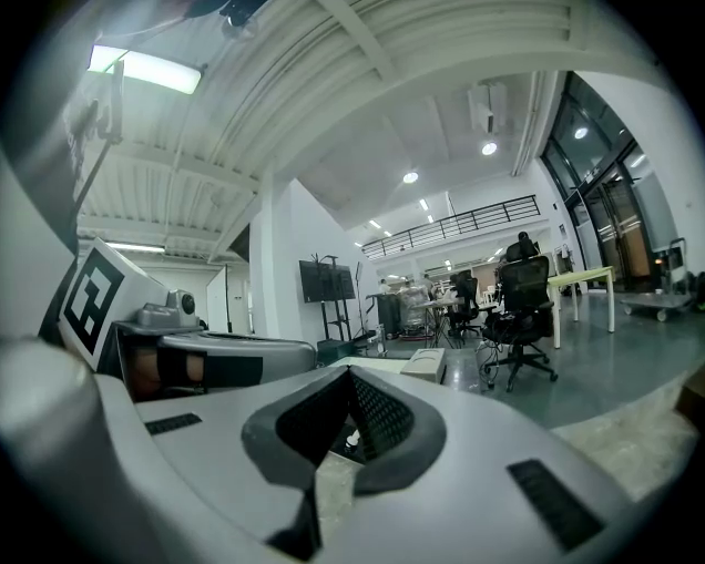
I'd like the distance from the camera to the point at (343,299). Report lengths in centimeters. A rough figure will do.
The camera is 287cm from the point at (343,299).

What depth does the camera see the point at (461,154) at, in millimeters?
About 4233mm.

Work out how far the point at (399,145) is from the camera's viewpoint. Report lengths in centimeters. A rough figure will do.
409cm.

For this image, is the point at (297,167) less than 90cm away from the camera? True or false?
False.

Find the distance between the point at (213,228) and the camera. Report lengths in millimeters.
Looks like 2401mm.

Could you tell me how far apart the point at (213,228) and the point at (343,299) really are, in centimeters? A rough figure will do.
I get 268cm.

